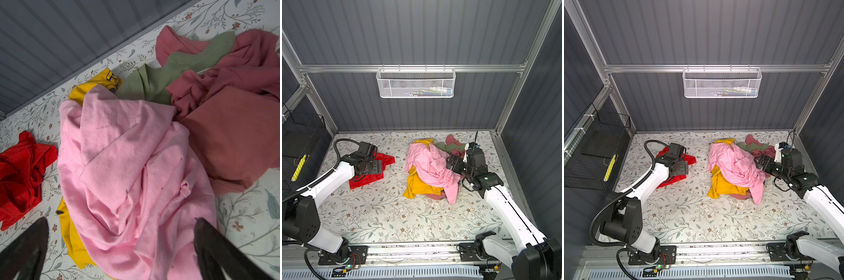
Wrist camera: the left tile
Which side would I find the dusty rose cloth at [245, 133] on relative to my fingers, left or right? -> right
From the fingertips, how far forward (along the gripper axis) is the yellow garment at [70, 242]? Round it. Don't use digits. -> twelve centimetres
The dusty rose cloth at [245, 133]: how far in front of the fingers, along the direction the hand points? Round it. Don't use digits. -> eleven centimetres
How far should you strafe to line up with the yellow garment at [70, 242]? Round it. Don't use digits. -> left: nine centimetres
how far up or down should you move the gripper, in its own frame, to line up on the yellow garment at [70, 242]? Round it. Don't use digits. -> down: twenty-one centimetres
